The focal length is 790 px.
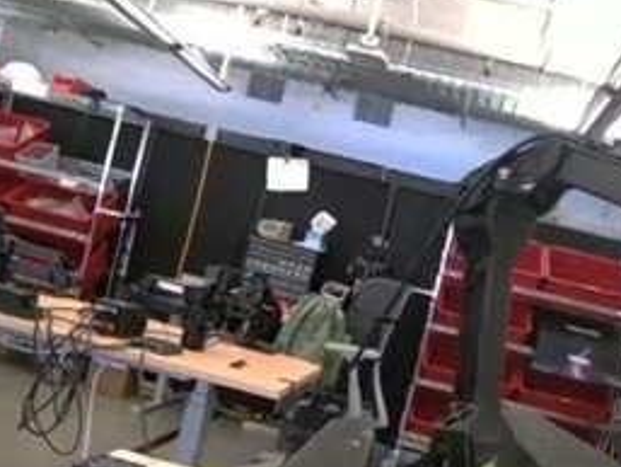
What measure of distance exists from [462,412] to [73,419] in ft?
6.51

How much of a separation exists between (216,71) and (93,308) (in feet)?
10.97

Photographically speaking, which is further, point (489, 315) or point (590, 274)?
point (590, 274)

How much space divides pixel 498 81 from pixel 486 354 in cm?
436.9

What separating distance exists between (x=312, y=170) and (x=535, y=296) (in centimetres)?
149.5

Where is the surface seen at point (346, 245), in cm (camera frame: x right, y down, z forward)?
(21.8, 7.7, 453.5)

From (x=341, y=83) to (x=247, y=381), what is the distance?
3.44 m

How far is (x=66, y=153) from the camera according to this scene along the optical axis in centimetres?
477.4

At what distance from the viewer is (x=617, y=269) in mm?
4396

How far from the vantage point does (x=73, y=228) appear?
4530 millimetres

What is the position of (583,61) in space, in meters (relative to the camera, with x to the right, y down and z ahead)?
(1.579, -0.982, 4.507)

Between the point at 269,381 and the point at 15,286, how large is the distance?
0.77 m

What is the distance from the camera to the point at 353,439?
9.2cm

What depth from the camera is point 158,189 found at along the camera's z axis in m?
4.71

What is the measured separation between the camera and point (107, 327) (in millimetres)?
2220

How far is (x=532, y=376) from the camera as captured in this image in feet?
13.87

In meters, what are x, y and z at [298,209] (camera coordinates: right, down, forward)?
(-0.060, -0.132, 4.643)

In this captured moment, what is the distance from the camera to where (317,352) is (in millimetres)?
3347

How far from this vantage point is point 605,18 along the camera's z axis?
416.2 centimetres

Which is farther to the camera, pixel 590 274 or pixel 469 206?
pixel 590 274
